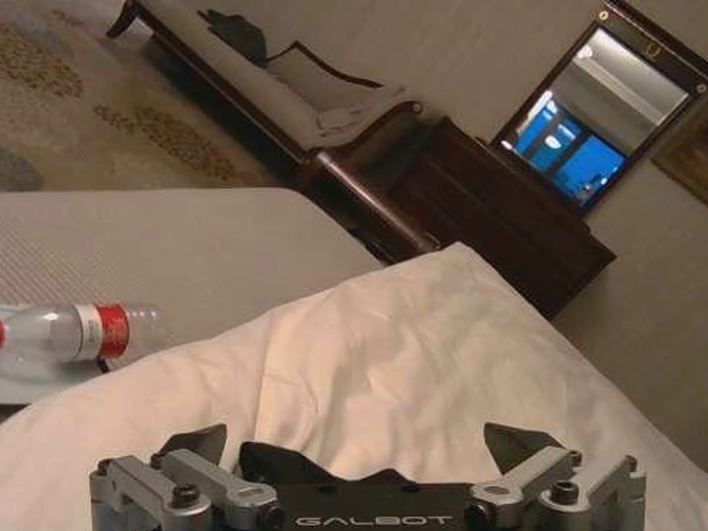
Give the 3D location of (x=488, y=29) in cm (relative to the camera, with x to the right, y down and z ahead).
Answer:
(77.0, -135.0, 339.8)

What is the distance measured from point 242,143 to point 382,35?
109.1cm

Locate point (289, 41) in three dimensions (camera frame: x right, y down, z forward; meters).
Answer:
(-0.414, -1.437, 3.740)

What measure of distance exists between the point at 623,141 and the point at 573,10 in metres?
0.767

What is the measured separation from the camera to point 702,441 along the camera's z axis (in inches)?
130.64

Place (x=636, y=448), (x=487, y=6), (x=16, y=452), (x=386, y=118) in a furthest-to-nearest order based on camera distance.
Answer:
(x=487, y=6)
(x=386, y=118)
(x=636, y=448)
(x=16, y=452)

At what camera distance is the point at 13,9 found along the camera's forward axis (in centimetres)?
268.8

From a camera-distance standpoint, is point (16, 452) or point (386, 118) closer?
point (16, 452)

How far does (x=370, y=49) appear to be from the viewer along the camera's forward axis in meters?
3.606

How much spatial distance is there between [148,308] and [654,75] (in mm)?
3285

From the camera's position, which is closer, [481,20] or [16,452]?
[16,452]

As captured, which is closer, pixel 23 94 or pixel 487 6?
pixel 23 94

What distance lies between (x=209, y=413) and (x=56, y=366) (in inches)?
10.56

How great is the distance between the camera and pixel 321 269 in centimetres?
133.5

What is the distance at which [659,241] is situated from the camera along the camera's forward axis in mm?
3273

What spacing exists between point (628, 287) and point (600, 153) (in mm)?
781

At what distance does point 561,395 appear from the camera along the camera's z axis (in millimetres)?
1080

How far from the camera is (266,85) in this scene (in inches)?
124.99

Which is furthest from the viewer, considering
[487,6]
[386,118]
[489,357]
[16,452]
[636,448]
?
[487,6]

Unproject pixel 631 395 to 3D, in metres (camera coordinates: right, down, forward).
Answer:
(1.649, 0.776, 3.406)

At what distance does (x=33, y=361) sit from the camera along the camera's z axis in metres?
0.557

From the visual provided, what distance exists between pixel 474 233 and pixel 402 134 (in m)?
0.675

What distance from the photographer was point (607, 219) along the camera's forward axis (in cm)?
333.6
